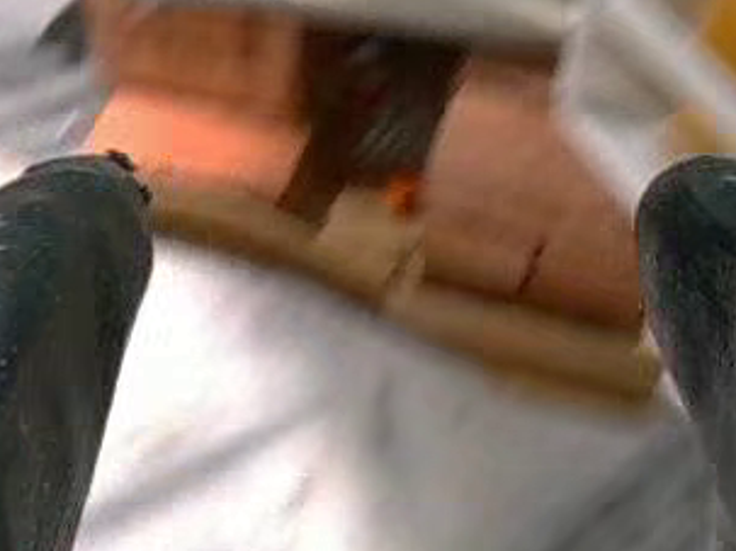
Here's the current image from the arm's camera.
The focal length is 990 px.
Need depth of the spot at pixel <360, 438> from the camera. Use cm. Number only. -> 84.1
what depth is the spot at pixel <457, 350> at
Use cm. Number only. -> 87.2
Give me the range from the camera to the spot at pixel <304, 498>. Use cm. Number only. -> 81.2
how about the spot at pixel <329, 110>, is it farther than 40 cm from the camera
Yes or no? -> yes
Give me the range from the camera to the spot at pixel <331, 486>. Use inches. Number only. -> 32.2
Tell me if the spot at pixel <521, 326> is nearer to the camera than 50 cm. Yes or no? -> no
